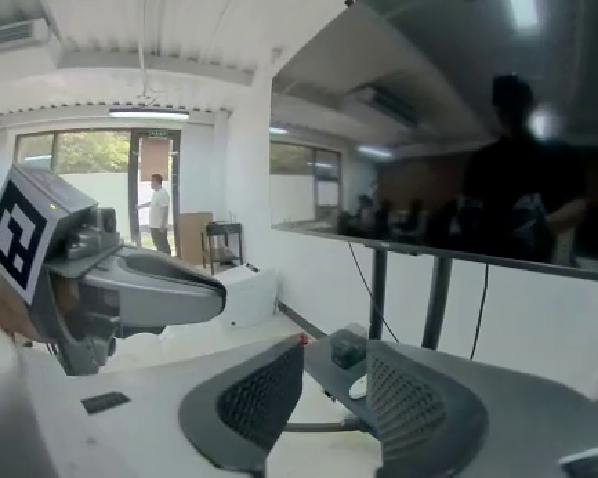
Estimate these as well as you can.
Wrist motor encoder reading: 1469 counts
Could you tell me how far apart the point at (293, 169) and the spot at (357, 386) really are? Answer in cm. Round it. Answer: 69 centimeters
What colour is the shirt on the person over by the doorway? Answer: The person by the doorway is wearing a white shirt.
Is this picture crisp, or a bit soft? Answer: A bit soft and blurry.
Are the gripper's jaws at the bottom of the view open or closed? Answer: The gripper is open, with a clear gap between its two jaws.
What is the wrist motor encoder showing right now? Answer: 1469 counts.
